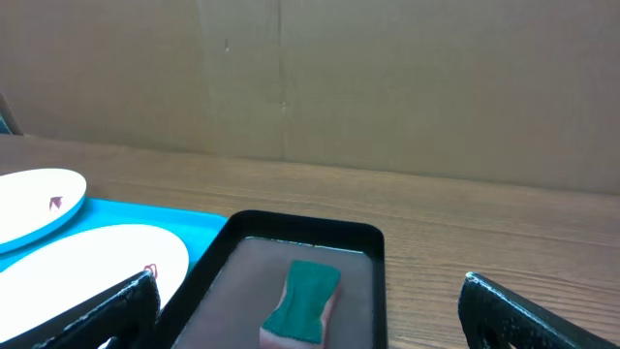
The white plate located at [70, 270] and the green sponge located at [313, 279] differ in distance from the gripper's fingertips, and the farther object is the white plate.
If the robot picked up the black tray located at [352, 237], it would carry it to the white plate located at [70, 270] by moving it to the left in the frame.
